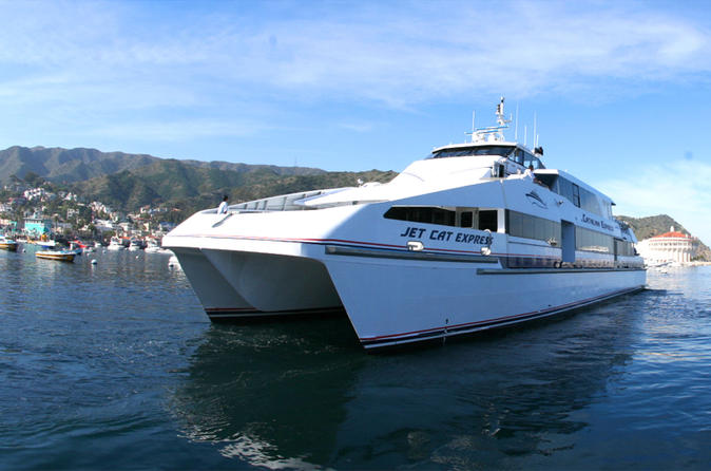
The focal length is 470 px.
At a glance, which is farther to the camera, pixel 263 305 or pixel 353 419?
pixel 263 305

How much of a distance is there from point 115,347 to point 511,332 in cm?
854

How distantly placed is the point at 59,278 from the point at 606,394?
25885 mm

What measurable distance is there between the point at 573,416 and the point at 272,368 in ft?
14.7

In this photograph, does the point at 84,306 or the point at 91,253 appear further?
the point at 91,253

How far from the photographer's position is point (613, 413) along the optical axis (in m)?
6.12

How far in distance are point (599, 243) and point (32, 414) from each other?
61.7ft

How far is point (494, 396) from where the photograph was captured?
658 cm

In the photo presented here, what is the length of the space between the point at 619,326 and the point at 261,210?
405 inches

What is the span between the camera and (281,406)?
600 centimetres

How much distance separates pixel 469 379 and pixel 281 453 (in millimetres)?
3596

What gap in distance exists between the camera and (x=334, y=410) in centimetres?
591

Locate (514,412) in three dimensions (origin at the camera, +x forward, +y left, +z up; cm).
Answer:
(602, -205, -228)

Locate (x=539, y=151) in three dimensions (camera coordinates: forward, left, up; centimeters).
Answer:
(1611, -635, 289)

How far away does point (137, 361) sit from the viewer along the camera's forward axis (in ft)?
25.9

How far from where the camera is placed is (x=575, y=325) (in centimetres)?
1292

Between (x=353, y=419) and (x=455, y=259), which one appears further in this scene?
(x=455, y=259)

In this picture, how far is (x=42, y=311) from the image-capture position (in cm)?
1321

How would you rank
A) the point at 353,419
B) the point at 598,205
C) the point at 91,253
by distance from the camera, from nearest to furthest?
the point at 353,419
the point at 598,205
the point at 91,253

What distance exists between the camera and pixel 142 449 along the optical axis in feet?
15.4

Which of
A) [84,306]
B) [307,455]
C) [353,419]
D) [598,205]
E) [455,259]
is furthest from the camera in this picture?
[598,205]

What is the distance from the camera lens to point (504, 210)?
11.0 metres

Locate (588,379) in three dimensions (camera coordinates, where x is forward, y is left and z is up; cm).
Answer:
(761, -379, -235)
